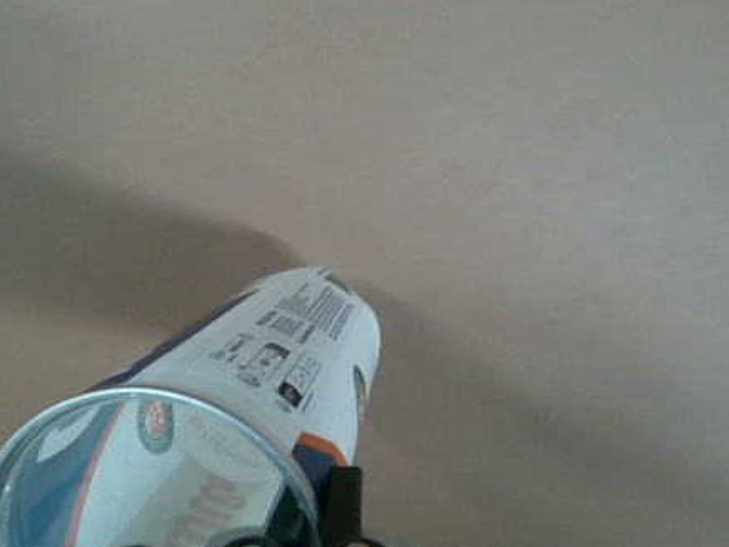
Input: Depth estimate for point (394, 384), please.
A) 0.401 m
B) 0.851 m
C) 1.808 m
Output: A) 0.401 m
Input: Along the viewing direction, how far away is point (85, 45)?
A) 0.594 m
B) 0.193 m
C) 0.339 m
D) 0.110 m
Output: C) 0.339 m
Input: how far between point (296, 364) and point (394, 384)
A) 0.223 m
B) 0.055 m
C) 0.111 m
Output: A) 0.223 m
Input: From where this photo was taken, how far away is point (608, 112)?
A) 0.678 m
B) 0.372 m
Output: B) 0.372 m
Input: How far into the scene is point (457, 289), counting from the camera?
A) 0.749 m
B) 0.389 m
Output: B) 0.389 m
Input: At what distance from the camera does point (589, 260) appear?
A) 0.393 m
B) 0.820 m
Output: A) 0.393 m
Input: Does the gap between the lens and point (296, 364) exceed 0.3 m?
A) No
B) Yes
Output: A) No
